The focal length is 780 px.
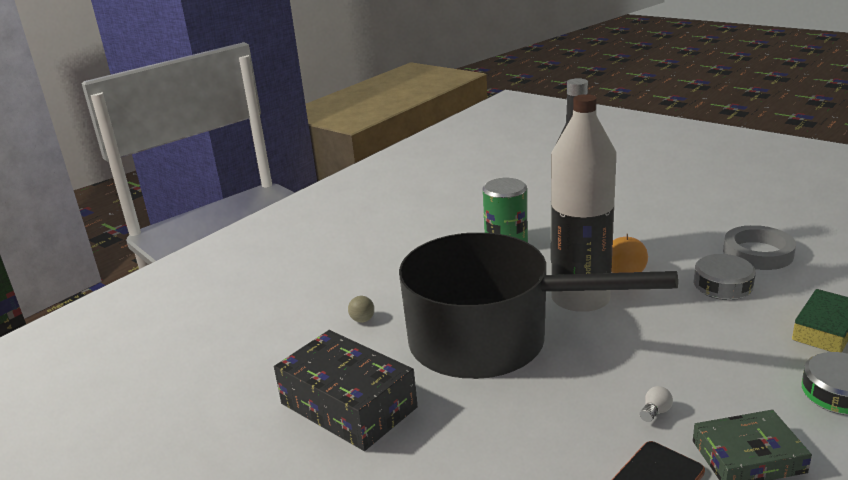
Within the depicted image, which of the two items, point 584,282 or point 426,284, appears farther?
point 426,284

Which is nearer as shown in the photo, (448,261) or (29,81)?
(448,261)

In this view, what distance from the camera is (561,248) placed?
1.121 m

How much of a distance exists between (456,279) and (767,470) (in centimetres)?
50.5

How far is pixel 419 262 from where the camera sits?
1132 millimetres

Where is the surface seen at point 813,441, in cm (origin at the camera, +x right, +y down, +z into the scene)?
(44.1, 22.8, 88.8)

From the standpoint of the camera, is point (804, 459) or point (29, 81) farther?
point (29, 81)

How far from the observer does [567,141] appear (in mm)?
1057

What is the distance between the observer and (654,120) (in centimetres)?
183.0

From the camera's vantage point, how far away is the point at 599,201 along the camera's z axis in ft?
3.517

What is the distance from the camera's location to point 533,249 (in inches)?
43.23

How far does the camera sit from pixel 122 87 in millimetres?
1825

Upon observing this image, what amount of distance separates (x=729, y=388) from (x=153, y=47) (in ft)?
6.038

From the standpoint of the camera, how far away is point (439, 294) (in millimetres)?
1180

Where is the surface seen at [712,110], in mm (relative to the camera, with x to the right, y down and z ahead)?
(1380, -619, 3751)

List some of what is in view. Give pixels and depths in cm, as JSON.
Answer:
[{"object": "can", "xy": [506, 207], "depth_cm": 128.0}, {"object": "ball", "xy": [361, 309], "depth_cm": 114.7}]

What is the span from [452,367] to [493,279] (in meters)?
0.193

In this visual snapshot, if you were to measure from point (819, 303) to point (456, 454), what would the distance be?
549mm
